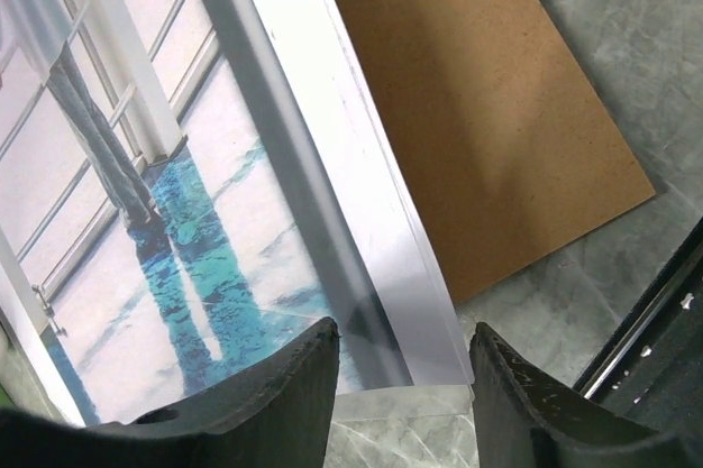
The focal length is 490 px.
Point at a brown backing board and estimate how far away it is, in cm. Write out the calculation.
Pixel: (522, 173)
Opposite edges: (395, 152), (584, 76)
Size in pixels = √((584 - 395)² + (152 - 76)²) = 204 px
Physical size ≈ 6.4 cm
Depth = focal length × physical size / size in pixels = 490 × 6.4 / 204 = 15.4 cm
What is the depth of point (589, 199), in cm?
14.7
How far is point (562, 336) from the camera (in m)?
0.166
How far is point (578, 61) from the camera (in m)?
0.141
